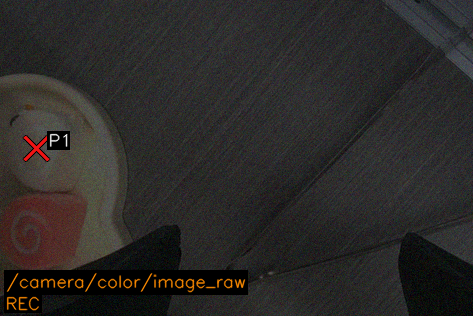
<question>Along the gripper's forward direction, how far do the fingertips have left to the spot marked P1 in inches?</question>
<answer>About 4.9 inches</answer>
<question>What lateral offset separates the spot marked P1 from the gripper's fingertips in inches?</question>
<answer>Left 7.5 inches</answer>
